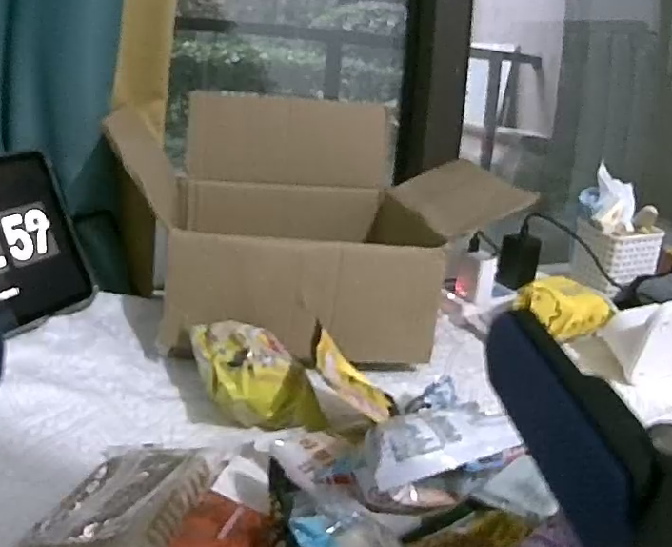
Prompt: How far off is point (285, 114) from whoever took this picture? No need to be exact. Reply in plain English.
Response: The estimated depth of point (285, 114) from the camera is 28 inches.

Prompt: Is the distance from the camera to point (376, 15) smaller than the distance from the camera to point (9, 271)?
Response: No

Prompt: How far away from the viewer does point (318, 258) sit? No need to be exact. Reply in plain English.
Response: From the viewpoint of this photo, point (318, 258) is 21 inches away.

Prompt: Is point (161, 391) more distant from the camera than 10 inches?
Response: Yes

Prompt: Give the depth of point (505, 99) relative to the camera. No need to be exact. Reply in plain English.
Response: Point (505, 99) appears at a camera distance of 33 inches.

Prompt: For this image, determine the depth of point (113, 366). No need to be exact. Reply in plain English.
Response: Point (113, 366) appears at a camera distance of 20 inches.

